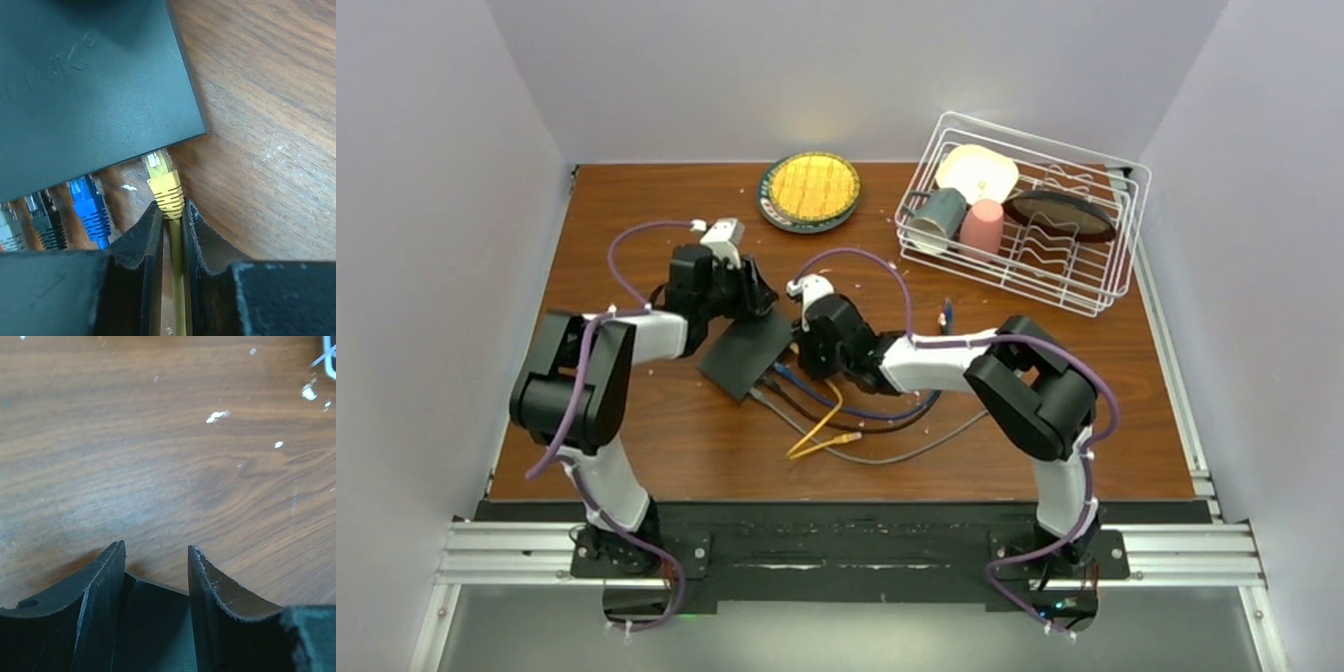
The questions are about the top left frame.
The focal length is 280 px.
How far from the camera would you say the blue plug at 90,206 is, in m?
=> 0.140 metres.
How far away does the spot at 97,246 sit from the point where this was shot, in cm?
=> 16.2 centimetres.
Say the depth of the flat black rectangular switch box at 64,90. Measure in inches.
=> 5.2 inches.
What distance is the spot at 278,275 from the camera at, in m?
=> 0.033 metres.
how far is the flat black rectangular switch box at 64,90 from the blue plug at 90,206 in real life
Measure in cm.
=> 5.8 centimetres.
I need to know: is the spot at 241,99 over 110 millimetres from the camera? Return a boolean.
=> True
